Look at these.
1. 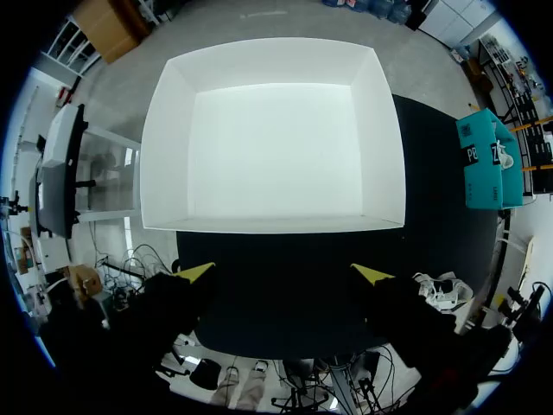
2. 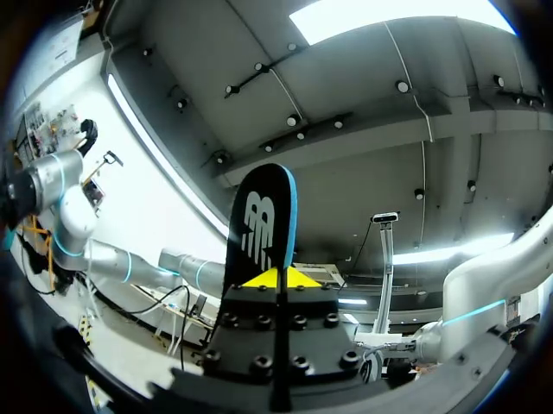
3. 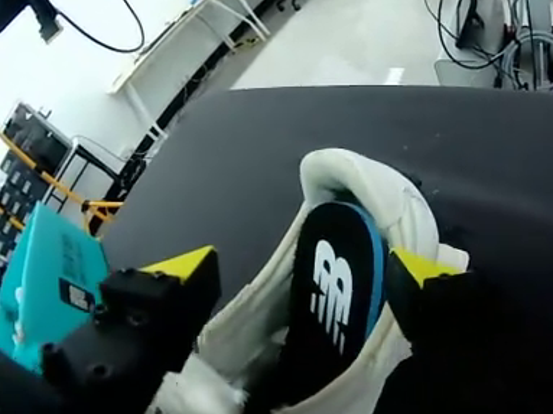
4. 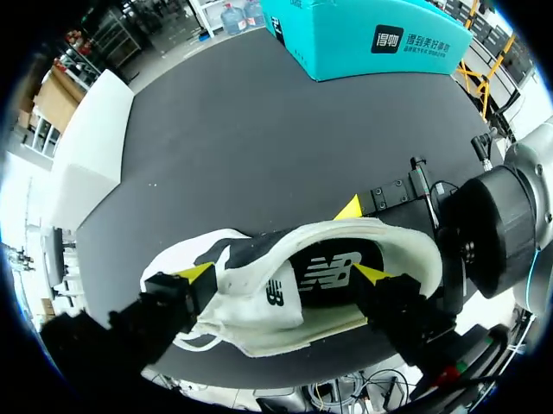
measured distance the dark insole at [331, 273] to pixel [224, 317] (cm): 9
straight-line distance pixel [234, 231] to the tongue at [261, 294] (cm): 10
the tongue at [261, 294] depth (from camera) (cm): 11
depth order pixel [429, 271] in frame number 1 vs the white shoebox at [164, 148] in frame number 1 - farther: pixel [429, 271] in frame number 1
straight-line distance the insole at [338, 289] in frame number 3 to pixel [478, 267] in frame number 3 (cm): 10
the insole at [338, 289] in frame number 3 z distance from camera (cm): 14
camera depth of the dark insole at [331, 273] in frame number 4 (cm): 14
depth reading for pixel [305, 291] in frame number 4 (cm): 15
